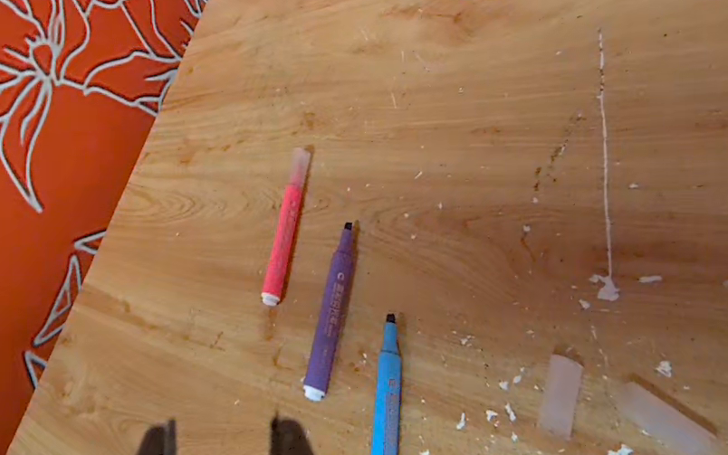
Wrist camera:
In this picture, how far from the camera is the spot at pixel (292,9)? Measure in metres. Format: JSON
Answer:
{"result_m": 0.684}
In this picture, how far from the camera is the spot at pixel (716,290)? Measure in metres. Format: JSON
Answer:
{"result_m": 0.358}
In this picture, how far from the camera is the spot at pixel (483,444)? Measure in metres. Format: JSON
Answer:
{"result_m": 0.389}
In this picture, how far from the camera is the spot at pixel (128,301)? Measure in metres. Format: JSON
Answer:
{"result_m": 0.636}
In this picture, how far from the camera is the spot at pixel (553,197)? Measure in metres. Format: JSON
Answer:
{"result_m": 0.421}
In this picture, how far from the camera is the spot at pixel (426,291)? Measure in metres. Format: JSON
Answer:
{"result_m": 0.445}
